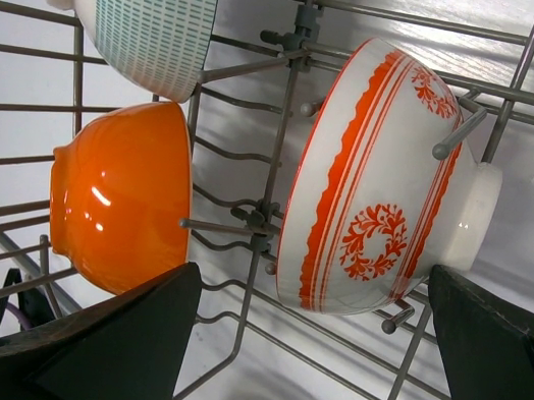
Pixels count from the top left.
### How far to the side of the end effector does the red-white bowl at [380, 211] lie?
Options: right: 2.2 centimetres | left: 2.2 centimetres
right: 2.2 centimetres

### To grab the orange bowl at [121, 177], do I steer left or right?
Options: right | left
left

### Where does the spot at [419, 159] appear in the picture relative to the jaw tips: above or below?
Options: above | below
above

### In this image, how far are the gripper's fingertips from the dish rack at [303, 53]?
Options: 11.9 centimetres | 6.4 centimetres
11.9 centimetres

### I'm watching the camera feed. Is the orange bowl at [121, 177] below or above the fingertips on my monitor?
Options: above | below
above

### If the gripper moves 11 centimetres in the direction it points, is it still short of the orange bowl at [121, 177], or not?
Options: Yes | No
No

